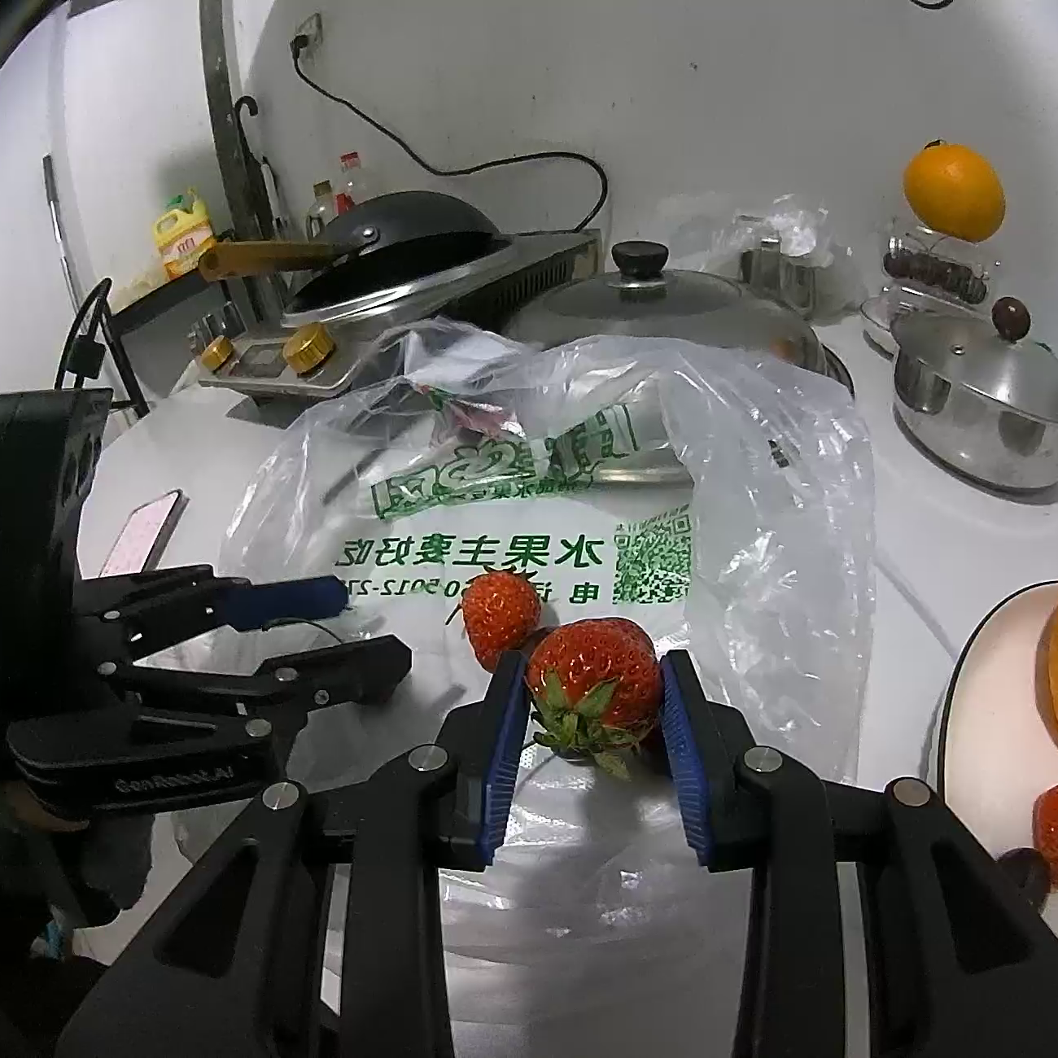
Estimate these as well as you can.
The width of the strawberry at (502, 608) is 1.3 in.
Of the strawberry at (502, 608) and the plastic bag at (493, 431), the one nearer the lens is the strawberry.
